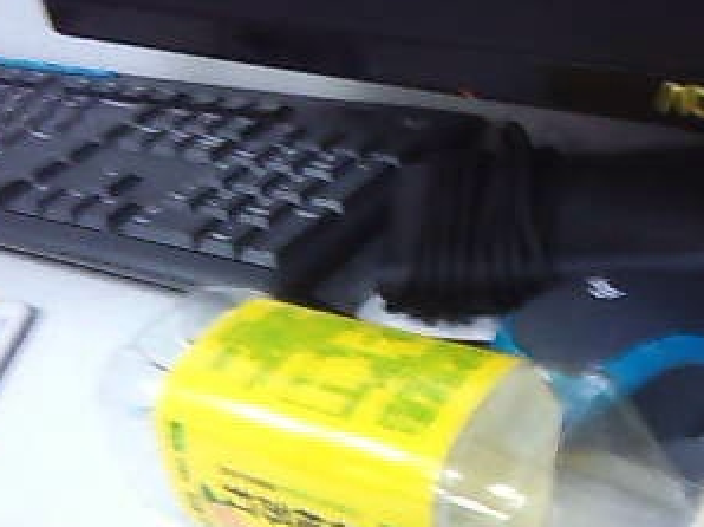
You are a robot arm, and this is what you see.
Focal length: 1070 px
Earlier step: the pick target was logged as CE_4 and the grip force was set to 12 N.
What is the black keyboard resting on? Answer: The black keyboard is resting on a white surface.
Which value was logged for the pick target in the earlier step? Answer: CE_4
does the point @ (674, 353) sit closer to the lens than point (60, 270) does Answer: Yes.
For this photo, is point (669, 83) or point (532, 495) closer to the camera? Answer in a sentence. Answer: Point (532, 495) is closer.
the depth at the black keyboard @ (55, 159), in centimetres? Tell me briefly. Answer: Approximately 47.8 centimetres.
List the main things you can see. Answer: Keyboard, clear bottle with yellow label, black cable bundle, dark screen-like panel, dark-and-blue item
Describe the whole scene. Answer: A white work surface holds a black keyboard in front of a dark, screen-like panel. A clear plastic bottle with a yellow and green label lies on its side in the foreground. To the right are a bundled black cable and a dark item with blue parts, and the picture is somewhat blurry.
